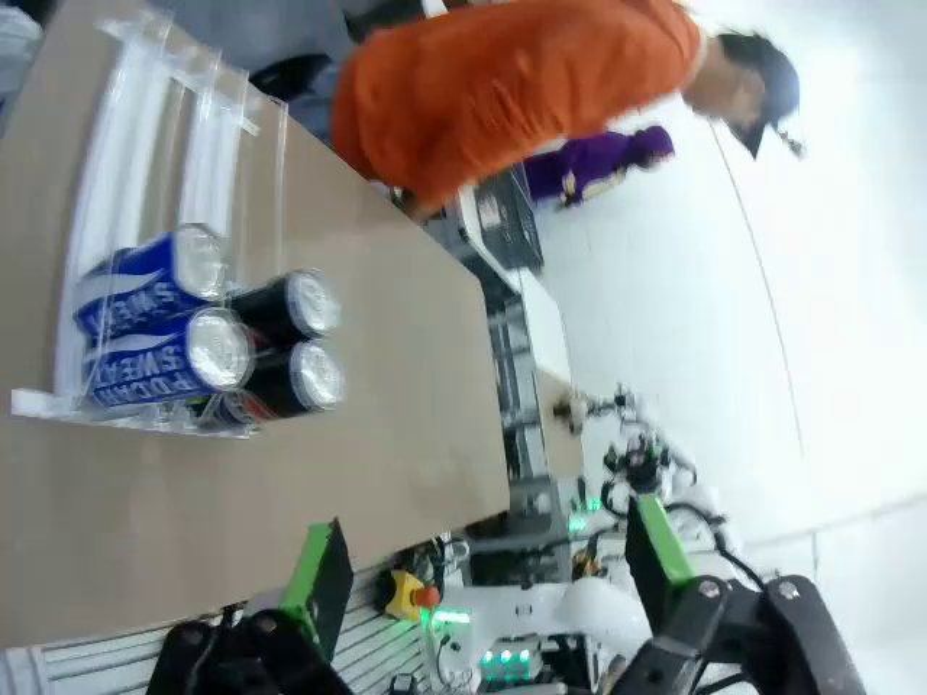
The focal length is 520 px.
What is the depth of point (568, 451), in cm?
328.6
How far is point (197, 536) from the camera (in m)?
0.396
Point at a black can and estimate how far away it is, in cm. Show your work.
Pixel: (294, 307)
Edges: (273, 280), (300, 340)
Span in pixels = sqrt((300 - 273)^2 + (340 - 280)^2) = 66 px
Real span ≈ 5.1 cm
Distance = focal length * real span / span in pixels = 520 * 5.1 / 66 = 40.2 cm
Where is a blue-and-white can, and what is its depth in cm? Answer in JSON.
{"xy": [155, 281], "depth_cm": 26.9}
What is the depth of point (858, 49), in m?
3.435
